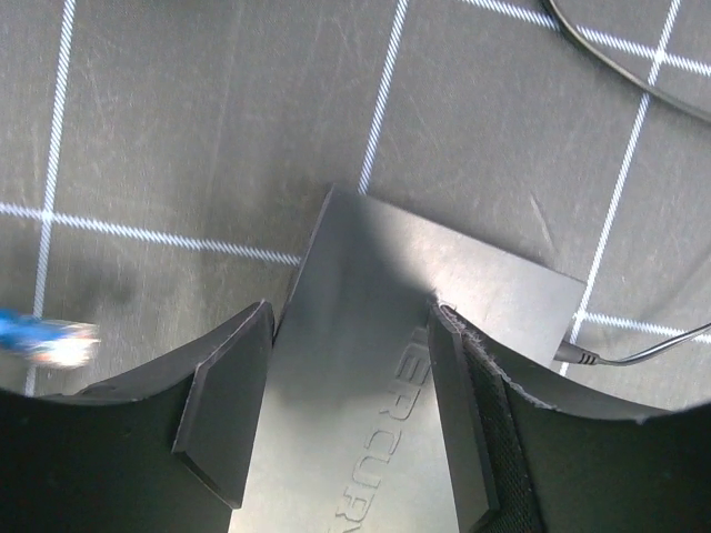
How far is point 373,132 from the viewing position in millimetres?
161

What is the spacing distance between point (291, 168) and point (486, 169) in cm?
7.5

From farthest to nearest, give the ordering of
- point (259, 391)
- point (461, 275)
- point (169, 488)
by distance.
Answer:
point (461, 275) → point (259, 391) → point (169, 488)

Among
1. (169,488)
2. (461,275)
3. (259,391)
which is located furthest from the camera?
(461,275)

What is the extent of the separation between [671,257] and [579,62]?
0.302ft

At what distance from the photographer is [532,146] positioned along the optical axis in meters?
0.170

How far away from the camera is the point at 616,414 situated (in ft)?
0.198

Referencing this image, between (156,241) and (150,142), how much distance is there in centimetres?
3.5

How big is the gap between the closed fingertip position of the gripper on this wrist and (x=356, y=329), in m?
0.006

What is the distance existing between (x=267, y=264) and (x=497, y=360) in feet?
0.321

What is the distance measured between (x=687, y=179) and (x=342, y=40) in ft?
0.500

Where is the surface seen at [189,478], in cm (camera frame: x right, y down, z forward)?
(-3.1, 3.9, 7.9)

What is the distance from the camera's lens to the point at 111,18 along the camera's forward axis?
144mm

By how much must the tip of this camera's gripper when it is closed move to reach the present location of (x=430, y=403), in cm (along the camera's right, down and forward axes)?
(3.0, 3.3, 1.3)

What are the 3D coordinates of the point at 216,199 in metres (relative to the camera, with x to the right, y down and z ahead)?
(-0.052, -0.024, 0.159)

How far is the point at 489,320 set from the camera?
0.158 meters

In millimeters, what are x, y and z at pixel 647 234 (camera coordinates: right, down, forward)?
(123, -13, 183)

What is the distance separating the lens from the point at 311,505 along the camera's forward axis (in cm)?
16.5

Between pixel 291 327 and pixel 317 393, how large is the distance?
0.026 metres

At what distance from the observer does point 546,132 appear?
169 mm

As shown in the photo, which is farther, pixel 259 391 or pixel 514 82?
pixel 514 82

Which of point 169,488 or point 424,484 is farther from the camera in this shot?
point 424,484

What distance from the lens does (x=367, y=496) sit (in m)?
0.167

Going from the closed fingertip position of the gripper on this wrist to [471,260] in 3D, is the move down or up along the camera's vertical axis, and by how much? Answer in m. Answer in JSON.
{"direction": "up", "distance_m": 0.020}

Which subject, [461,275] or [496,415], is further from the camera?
[461,275]

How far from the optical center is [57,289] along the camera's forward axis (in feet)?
0.517

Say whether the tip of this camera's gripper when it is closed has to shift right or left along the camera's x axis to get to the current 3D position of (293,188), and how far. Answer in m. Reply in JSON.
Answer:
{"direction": "left", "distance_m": 0.021}
